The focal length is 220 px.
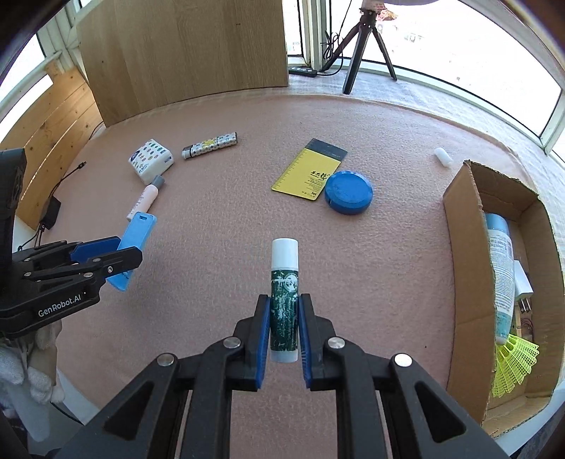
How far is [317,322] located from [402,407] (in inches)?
2.07

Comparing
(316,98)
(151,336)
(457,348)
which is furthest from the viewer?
(316,98)

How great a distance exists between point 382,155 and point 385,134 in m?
0.051

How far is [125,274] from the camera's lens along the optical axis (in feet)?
0.518

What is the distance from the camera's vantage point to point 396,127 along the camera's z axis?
26.2cm

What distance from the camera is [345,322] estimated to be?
0.542 feet

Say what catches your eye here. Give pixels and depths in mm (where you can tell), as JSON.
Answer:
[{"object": "bottle", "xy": [501, 268]}, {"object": "white cap", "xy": [285, 254], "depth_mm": 118}, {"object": "open cardboard box", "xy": [463, 247], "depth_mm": 154}, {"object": "yellow shuttlecock", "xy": [512, 367]}]

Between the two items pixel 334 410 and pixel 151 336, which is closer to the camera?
pixel 334 410

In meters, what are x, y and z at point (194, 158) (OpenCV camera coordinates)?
(-0.123, -0.120, 0.266)

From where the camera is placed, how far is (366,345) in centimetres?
15.5

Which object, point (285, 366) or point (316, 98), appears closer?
point (285, 366)

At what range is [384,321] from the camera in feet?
0.528

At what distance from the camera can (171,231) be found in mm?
220

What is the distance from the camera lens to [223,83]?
34.1 cm

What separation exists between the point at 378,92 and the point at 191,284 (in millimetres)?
451

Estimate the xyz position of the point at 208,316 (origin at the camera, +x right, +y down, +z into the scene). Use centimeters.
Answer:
(-6.6, 6.2, 17.8)

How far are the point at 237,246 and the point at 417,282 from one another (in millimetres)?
171

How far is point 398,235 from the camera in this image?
19.2 cm
